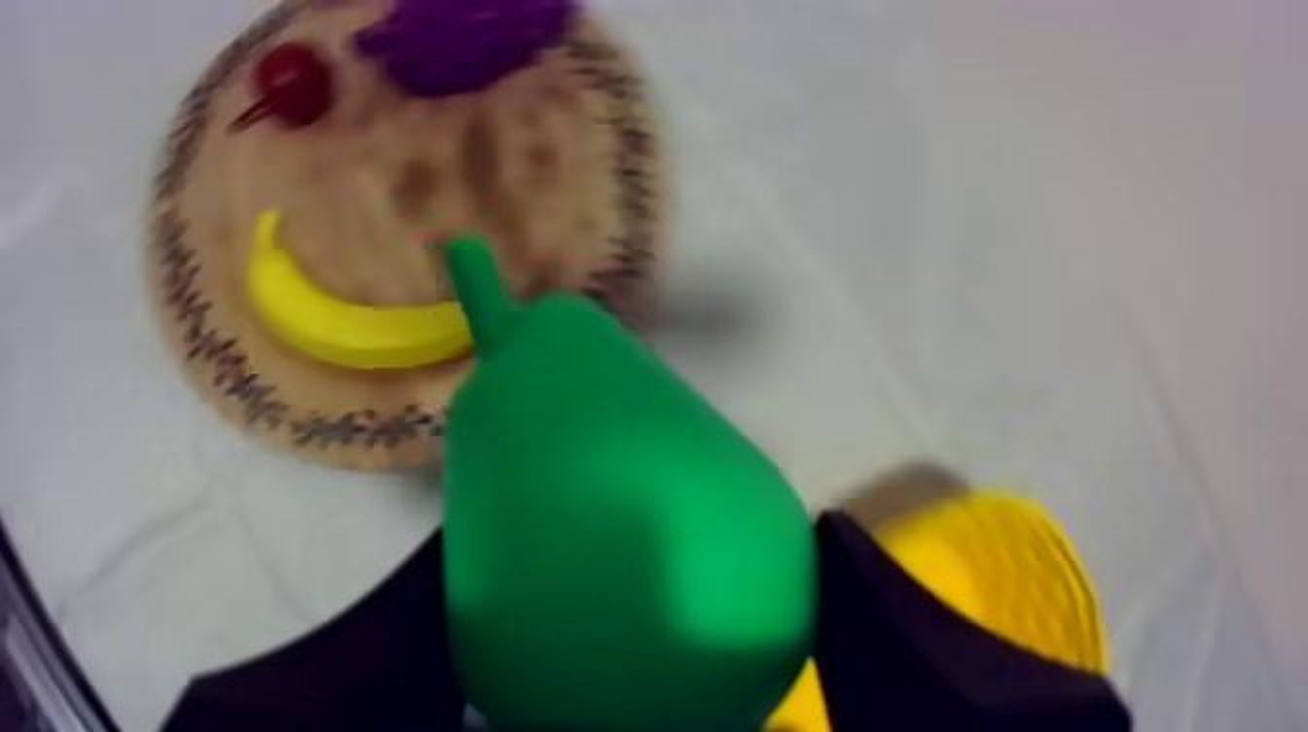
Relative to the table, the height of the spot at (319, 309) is 31 mm.
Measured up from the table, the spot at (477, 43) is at 40 mm.
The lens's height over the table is 396 mm.
